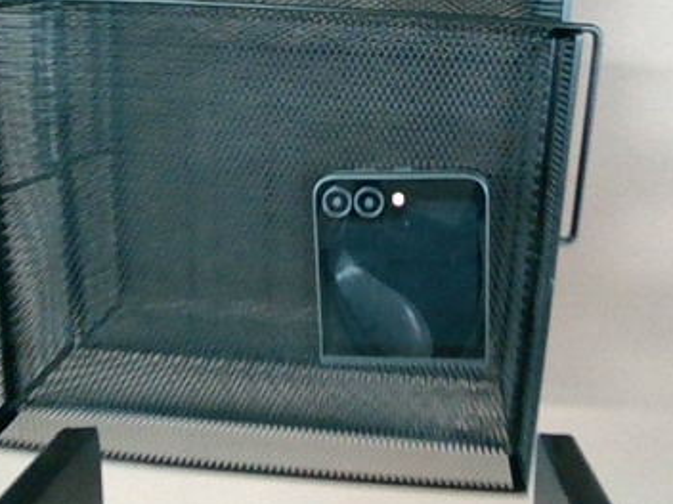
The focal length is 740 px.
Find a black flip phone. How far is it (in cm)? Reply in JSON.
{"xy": [400, 268], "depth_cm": 30.5}
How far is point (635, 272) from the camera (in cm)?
44.7
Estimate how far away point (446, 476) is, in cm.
32.0
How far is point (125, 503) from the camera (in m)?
0.52
